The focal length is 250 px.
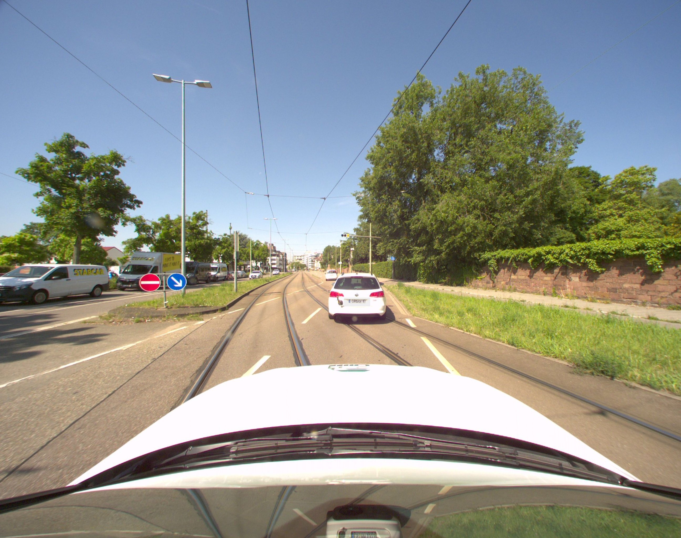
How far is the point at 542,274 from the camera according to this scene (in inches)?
528

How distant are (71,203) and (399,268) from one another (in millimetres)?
29505

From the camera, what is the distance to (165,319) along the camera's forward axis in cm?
802

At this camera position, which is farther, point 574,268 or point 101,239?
point 101,239

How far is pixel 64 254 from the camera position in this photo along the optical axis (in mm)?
46595

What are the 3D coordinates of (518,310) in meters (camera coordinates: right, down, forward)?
(5.35, 1.32, 7.87)

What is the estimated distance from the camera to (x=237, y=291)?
52.7 feet

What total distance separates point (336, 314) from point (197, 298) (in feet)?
26.4

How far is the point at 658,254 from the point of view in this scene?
900 cm

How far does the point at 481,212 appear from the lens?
17.9m

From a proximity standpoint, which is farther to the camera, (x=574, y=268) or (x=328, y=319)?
(x=574, y=268)

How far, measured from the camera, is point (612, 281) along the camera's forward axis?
409 inches

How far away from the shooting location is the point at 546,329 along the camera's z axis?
18.2ft

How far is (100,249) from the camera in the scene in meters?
49.0

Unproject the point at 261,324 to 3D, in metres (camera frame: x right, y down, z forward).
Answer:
(-2.38, 1.61, 7.26)

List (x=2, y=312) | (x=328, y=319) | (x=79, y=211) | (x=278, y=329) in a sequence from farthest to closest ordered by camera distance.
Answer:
(x=79, y=211)
(x=2, y=312)
(x=328, y=319)
(x=278, y=329)

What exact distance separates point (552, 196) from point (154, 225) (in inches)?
1287

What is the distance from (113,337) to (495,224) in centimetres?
1932

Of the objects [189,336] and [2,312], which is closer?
[189,336]

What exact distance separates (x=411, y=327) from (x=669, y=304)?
9.43 meters

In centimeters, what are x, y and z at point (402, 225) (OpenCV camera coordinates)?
(565, -410, 2502)

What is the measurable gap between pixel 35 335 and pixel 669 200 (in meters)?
89.6

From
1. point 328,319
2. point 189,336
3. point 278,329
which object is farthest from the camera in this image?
point 328,319
